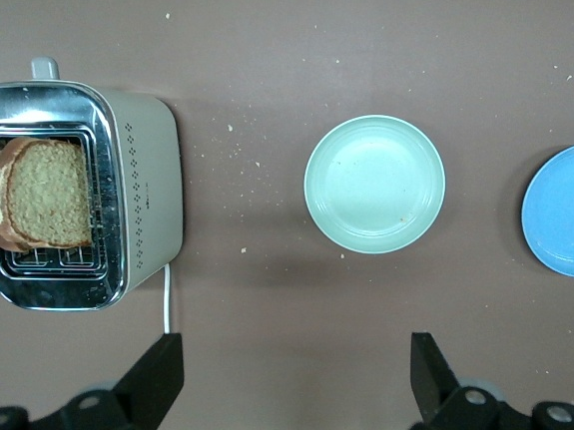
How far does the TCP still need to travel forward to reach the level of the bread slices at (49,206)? 21.2 centimeters.
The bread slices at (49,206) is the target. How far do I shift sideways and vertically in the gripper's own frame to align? 25.6 centimeters to the left, 3.3 centimeters up.
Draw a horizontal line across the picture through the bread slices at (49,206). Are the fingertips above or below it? Below.
